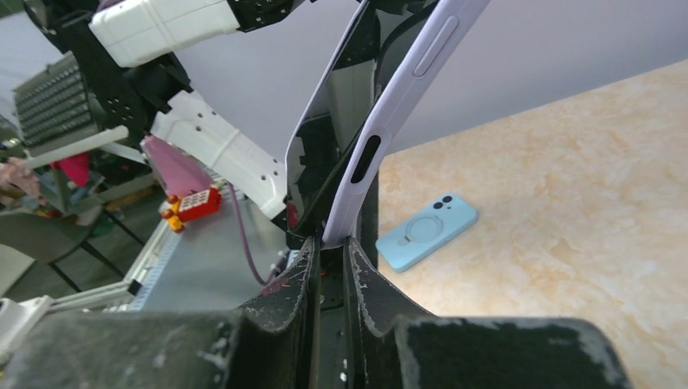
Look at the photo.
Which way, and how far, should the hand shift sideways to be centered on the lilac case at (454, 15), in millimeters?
33mm right.
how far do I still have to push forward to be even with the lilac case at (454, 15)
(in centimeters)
About 1.4cm, forward only.
